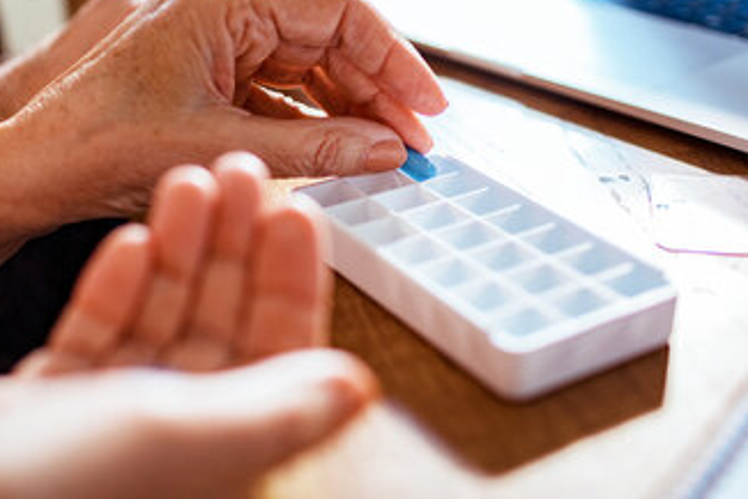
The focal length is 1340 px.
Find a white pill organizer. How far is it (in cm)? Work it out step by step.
Pixel: (495, 277)
Opposite edges: (302, 189), (661, 346)
Span in pixels = √((661 − 302)² + (346 − 189)²) = 392 px
Real span ≈ 14.0 cm
Depth = focal length × real span / span in pixels = 1340 × 14.0 / 392 = 47.9 cm
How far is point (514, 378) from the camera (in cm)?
44.6
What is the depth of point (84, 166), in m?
0.54
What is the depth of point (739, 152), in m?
0.60
